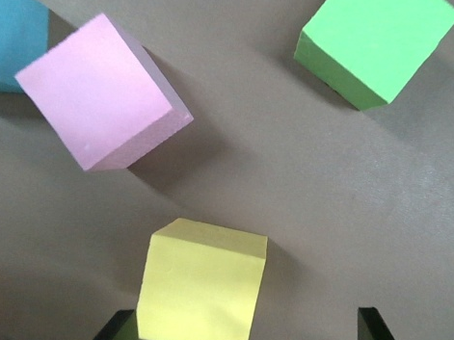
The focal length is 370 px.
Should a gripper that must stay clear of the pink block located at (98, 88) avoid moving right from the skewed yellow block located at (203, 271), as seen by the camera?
no
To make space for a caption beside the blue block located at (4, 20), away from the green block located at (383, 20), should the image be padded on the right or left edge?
left
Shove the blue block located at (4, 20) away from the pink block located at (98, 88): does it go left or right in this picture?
left
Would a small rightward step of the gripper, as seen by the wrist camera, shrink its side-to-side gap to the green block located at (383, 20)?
yes
